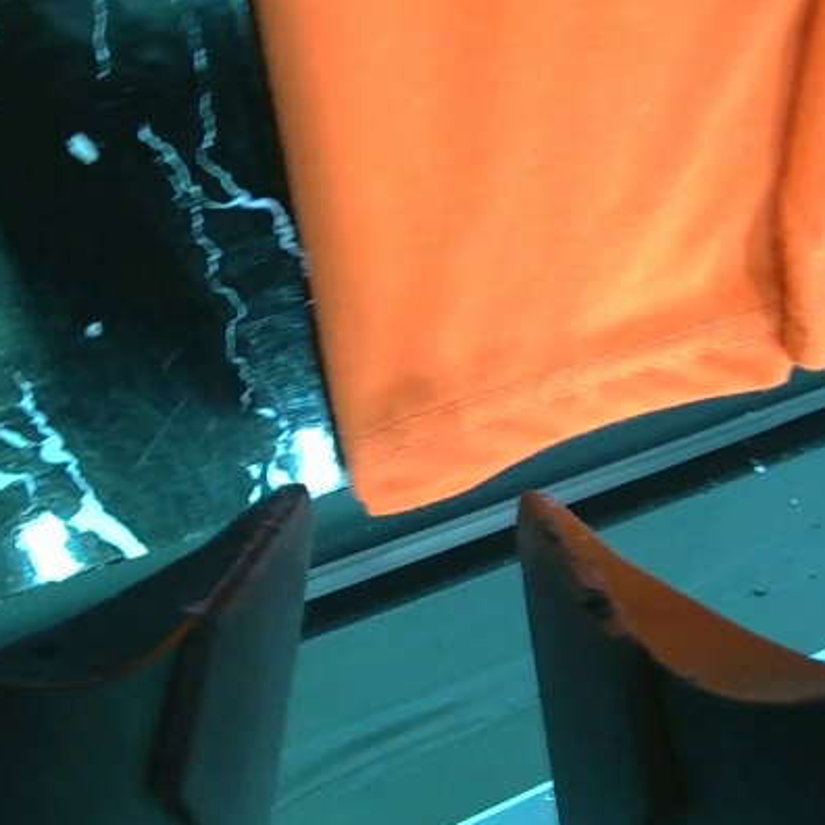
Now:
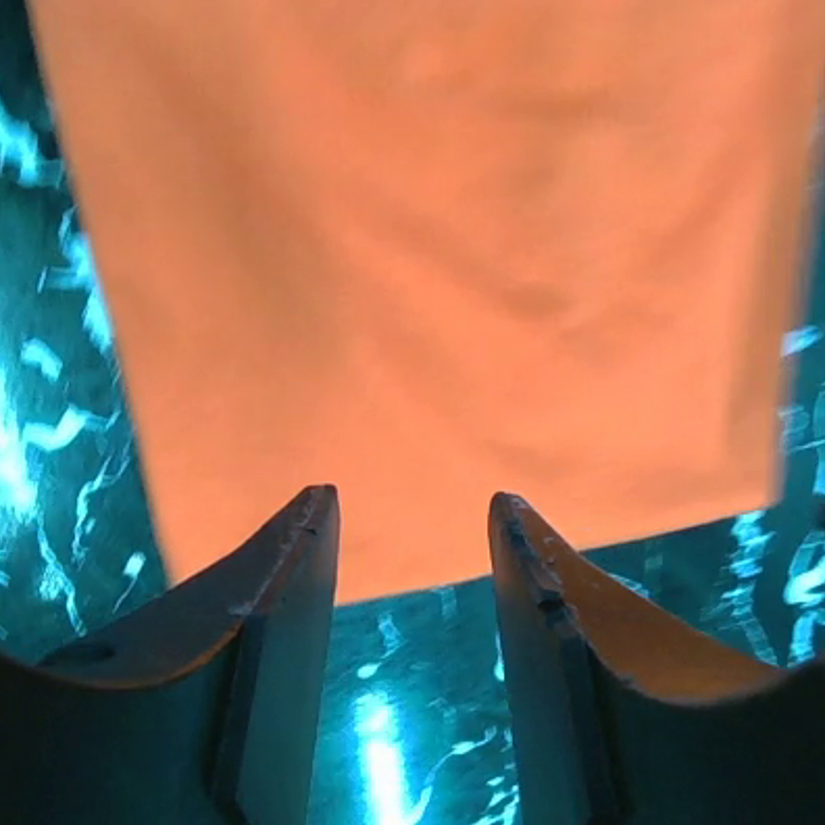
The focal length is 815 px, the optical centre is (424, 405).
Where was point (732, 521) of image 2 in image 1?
out of view
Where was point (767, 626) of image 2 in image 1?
out of view
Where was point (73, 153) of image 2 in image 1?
out of view
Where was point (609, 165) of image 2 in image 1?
out of view
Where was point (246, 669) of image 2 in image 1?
on the gripper
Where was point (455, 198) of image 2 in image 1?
out of view
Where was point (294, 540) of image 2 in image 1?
on the gripper
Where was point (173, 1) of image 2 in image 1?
out of view
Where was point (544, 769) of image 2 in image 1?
on the gripper
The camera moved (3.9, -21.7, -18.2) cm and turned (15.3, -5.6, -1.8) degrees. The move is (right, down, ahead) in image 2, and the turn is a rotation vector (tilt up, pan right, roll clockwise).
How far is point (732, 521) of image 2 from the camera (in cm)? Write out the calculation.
Match in image 1: out of view, so can't triangulate
Depth ≈ 31.3 cm
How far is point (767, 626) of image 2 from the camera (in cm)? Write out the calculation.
Match in image 1: out of view, so can't triangulate
Depth ≈ 33.9 cm
